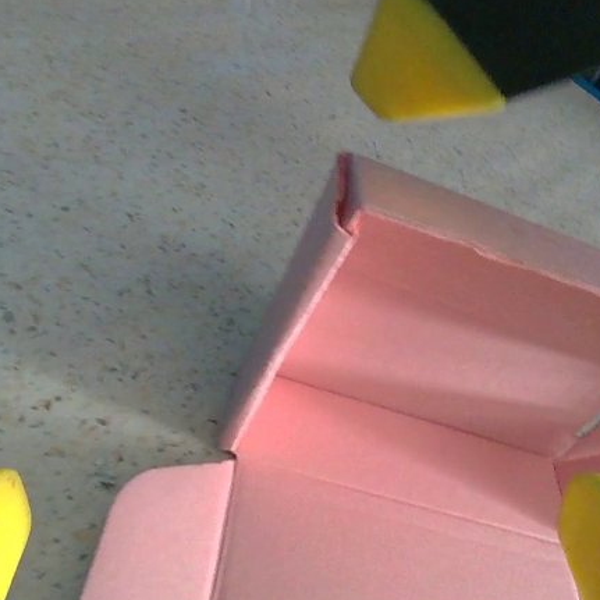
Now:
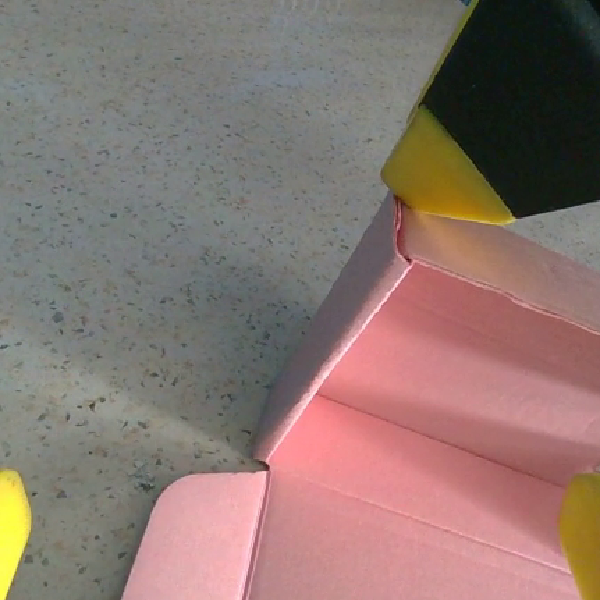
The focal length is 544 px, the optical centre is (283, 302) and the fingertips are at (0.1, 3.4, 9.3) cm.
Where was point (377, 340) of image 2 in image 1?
[337, 310]
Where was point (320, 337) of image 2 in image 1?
[277, 314]
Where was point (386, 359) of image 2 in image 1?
[348, 332]
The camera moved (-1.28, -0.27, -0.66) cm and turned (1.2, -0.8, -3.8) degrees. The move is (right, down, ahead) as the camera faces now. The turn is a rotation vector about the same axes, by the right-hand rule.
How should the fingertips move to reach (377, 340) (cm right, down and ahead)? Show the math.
Match in image 1: (337, 310)
Lens distortion: small
Without the rotation = (337, 310) rotated by (-1.2, 0.8, 3.8) degrees = (344, 325)
Shift in x = 344 − 377 = -33 px
Pixels from centre = 344 − 283 = 61 px
Depth = (focal length × move right − pixels from centre × move ahead) / shift = (544 × (-1.28) − 61 × (-0.66)) / (-33) = (-696.32 − (-40.26)) / (-33) = -656.06 / (-33) = 19.9 cm
Right of the camera = (x − centre x) × depth / focal length = (377 − 283) × 19.9 / 544 = 3.4 cm
Down from the camera = (y − centre y) × depth / focal length = (340 − 302) × 19.9 / 544 = 1.4 cm
From the fingertips = (right, down, depth) − fingertips = (3.4, 1.4, 19.9) − (0.1, 3.4, 9.3) = (3.3, -2.0, 10.6) cm
Between the fingers? no
